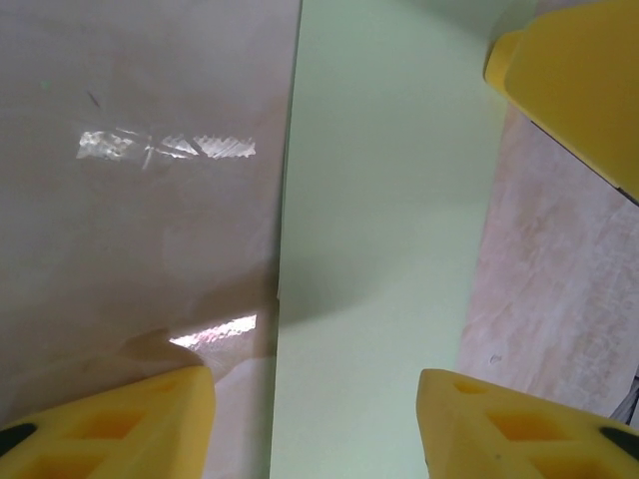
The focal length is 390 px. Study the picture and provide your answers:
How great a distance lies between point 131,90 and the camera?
2.64 inches

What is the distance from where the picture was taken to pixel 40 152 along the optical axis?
0.06 meters

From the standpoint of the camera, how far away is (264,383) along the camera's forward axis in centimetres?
10.5

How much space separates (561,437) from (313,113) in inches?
3.12

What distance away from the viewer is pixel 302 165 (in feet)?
0.31

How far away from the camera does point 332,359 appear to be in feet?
0.40

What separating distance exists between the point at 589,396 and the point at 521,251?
29.0 cm

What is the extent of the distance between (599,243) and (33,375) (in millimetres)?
310

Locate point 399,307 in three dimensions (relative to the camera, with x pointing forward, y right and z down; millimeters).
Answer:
(135, 30, 22)

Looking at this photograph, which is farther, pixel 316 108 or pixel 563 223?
pixel 563 223

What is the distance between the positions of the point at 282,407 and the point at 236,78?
0.09 metres

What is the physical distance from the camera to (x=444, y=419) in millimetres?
76

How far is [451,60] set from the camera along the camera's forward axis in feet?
0.38

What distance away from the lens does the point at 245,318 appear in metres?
0.10

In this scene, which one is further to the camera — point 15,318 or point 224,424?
point 224,424

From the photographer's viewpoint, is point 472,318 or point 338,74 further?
point 472,318

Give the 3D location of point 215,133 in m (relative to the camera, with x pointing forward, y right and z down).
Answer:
(0.078, -0.020, -0.022)

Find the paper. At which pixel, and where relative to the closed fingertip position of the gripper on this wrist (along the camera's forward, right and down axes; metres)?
[389,219], offset (0.025, 0.022, -0.041)
